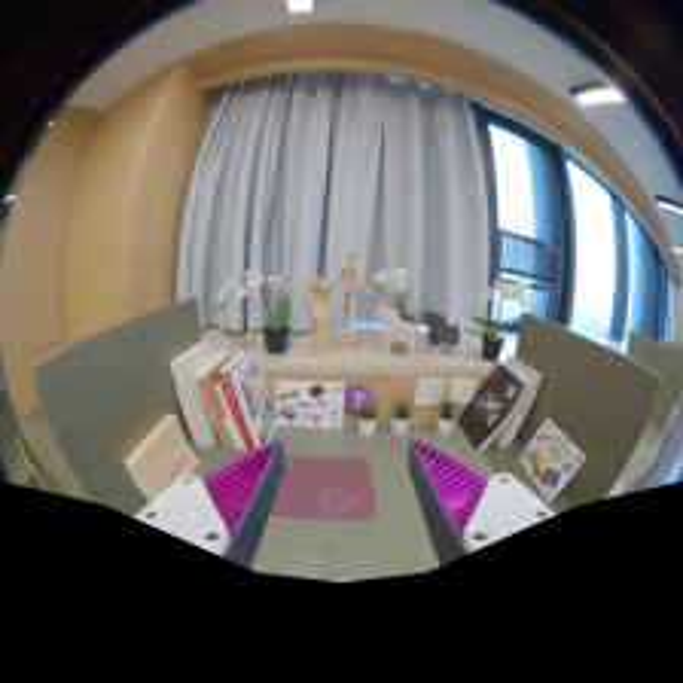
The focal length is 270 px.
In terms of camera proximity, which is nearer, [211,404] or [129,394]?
[129,394]

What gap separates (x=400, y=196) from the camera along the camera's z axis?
1.018 metres

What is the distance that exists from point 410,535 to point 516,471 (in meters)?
0.384

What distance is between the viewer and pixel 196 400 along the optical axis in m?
0.630

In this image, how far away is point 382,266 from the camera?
1134 mm

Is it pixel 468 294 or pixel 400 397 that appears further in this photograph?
pixel 468 294

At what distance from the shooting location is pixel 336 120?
0.900 meters

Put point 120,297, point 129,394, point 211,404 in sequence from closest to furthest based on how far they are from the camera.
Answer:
point 129,394 → point 211,404 → point 120,297

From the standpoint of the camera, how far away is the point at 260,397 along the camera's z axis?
742 millimetres

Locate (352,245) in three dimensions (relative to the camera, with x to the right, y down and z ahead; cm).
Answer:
(4.3, -40.3, 108.1)

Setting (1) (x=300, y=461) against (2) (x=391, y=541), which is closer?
(2) (x=391, y=541)

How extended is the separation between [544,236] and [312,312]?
1495 mm

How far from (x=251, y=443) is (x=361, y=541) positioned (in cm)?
39.2

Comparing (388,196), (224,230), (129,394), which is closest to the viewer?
(129,394)

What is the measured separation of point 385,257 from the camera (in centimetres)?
110.4

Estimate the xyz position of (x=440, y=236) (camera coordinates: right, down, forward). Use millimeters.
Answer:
(433, -459, 1057)

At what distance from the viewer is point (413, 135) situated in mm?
898

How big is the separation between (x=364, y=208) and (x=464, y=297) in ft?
1.955

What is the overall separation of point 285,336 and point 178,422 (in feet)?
1.378

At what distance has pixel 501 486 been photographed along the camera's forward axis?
8.5 centimetres

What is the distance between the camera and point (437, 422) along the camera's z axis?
845 millimetres

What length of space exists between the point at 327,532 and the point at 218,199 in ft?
4.117

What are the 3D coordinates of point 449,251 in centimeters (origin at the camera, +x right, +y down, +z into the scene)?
(46.5, -38.5, 104.4)
